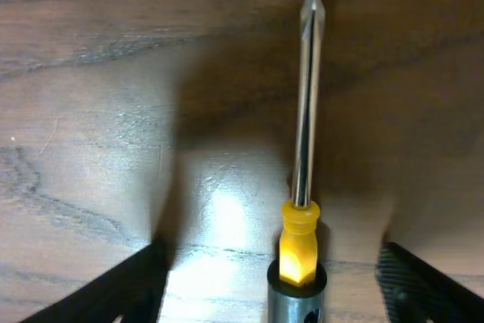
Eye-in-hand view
The gripper is lined up with the yellow-collared screwdriver at [300, 210] once it moves one centimetre to the right and three centimetres up.
